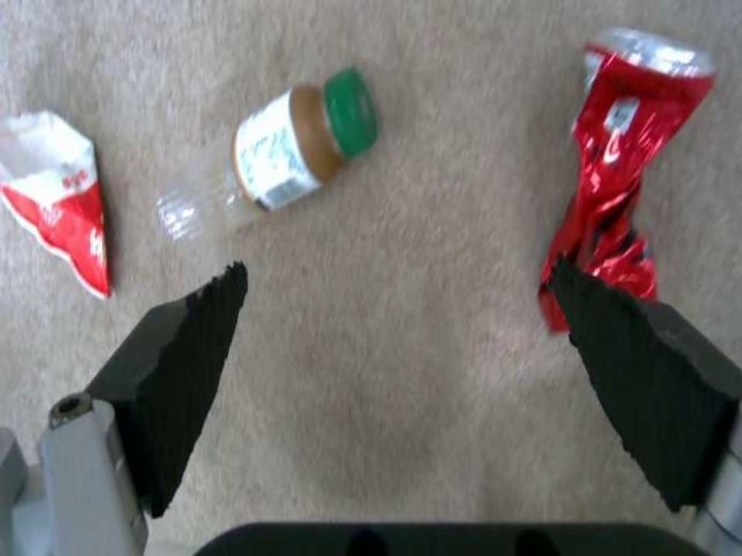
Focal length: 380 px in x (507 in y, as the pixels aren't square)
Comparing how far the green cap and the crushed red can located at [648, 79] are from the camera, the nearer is the crushed red can.
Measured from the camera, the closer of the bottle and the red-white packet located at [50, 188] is the bottle.
